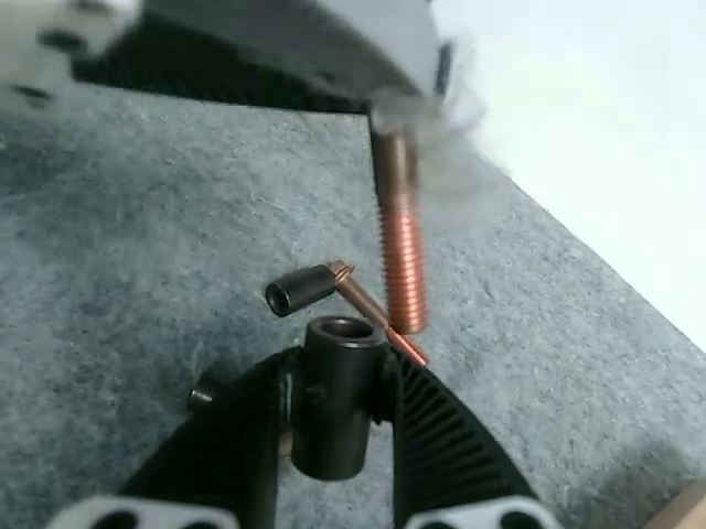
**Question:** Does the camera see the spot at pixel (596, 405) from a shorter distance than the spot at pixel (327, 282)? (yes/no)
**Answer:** No.

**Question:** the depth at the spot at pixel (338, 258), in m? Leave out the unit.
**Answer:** 0.294

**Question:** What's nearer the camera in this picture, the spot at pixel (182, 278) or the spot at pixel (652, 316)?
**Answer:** spot at pixel (182, 278)

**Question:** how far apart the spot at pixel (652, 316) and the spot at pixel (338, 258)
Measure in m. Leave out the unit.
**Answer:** 0.292

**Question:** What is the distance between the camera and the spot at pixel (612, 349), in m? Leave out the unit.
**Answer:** 0.362

